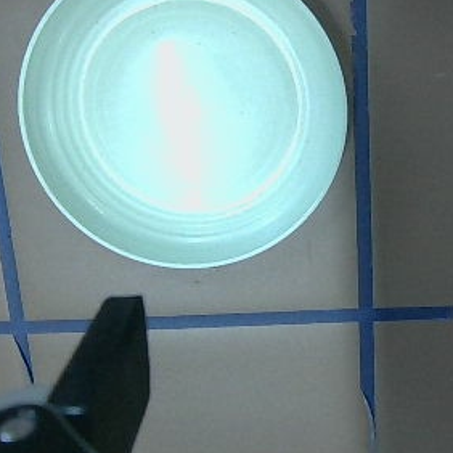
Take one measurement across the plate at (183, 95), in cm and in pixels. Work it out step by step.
Real size: about 19.7 cm
Edges: (18, 106), (346, 106)
Size in the image = 346 - 18 = 328 px
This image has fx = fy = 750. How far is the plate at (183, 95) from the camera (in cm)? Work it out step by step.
Distance from the camera = focal length * real size / size in the image = 750 * 19.7 / 328 = 45.0 cm
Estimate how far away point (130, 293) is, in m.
0.509
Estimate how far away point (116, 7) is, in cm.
44.7
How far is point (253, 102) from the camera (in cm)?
46.7
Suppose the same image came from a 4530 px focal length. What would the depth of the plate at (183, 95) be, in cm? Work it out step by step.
Distance from the camera = focal length * real size / size in the image = 4530 * 19.7 / 328 = 272.1 cm
